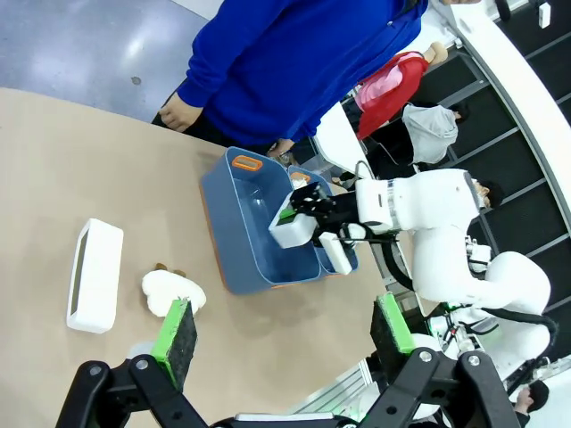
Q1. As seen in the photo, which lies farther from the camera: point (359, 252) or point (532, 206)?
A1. Point (532, 206).

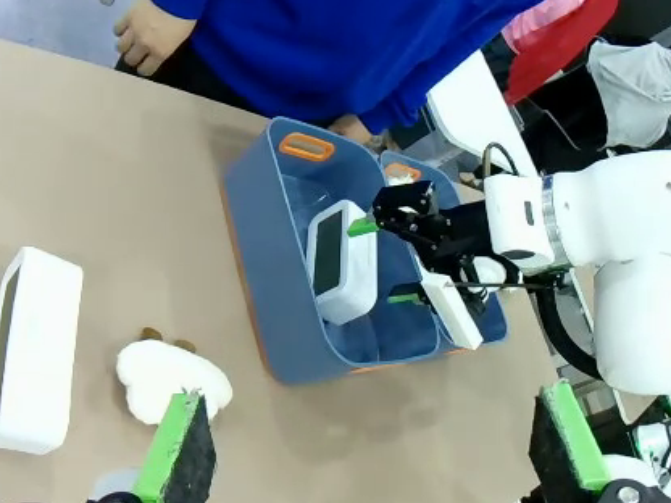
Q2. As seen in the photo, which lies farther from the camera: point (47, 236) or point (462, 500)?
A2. Point (462, 500).

